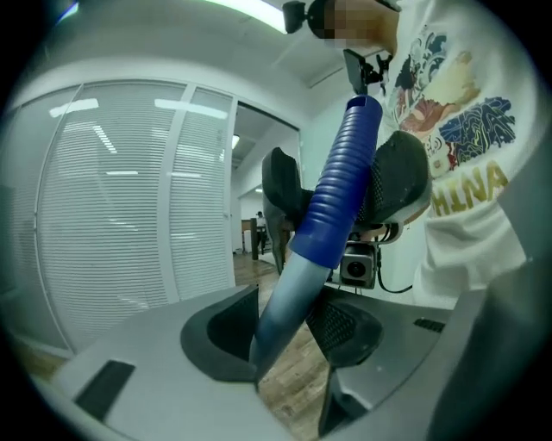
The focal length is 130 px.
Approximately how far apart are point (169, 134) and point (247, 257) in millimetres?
3796

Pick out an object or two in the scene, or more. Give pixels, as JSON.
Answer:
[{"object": "mop handle", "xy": [341, 189]}]

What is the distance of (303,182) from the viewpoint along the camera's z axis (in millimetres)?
1684

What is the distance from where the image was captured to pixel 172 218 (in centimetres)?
78.9

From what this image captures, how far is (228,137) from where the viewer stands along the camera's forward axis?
1.054 m

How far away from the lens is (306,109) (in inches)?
71.18

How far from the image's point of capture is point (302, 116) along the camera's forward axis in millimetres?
1693

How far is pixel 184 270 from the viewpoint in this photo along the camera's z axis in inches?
31.98

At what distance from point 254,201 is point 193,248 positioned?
4.120m

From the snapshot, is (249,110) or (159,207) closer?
(159,207)

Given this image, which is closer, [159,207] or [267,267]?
[159,207]

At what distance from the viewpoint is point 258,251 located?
4.092 meters

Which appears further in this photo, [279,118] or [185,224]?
[279,118]

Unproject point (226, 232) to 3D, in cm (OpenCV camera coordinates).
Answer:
(-44.4, 11.3, 103.9)

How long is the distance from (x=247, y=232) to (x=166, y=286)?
401.0 centimetres

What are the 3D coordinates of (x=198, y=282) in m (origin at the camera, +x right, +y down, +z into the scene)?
(-0.634, 0.500, 0.867)

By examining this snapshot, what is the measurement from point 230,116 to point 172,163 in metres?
0.746

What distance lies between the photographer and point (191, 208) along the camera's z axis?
88.0cm
